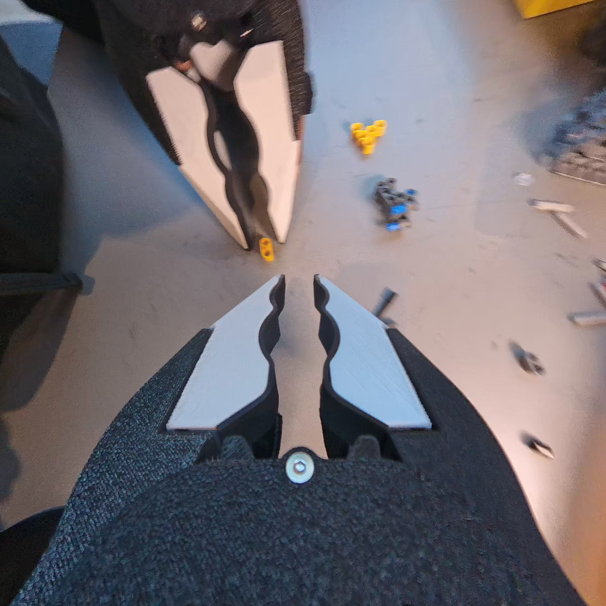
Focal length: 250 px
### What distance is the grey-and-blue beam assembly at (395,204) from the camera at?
around 17 cm

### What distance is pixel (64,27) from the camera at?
around 23 cm

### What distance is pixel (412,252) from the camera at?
around 19 cm

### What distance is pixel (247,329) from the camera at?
around 9 cm

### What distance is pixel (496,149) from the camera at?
around 20 cm

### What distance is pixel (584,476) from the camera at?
around 16 cm

